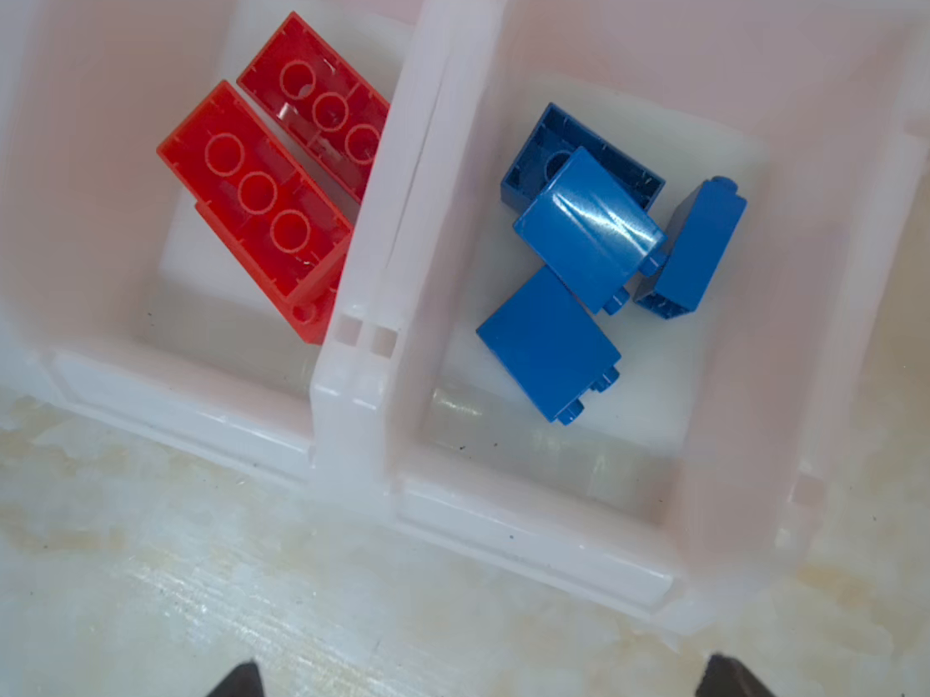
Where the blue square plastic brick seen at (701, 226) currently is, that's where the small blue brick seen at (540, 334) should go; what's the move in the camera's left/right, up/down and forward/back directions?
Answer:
right by 5.3 cm, then up by 3.3 cm, then back by 0.2 cm
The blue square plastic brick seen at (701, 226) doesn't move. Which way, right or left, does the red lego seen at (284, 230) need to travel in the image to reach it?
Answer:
right
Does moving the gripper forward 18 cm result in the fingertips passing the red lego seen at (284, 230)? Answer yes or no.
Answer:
yes
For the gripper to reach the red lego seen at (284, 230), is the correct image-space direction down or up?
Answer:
up
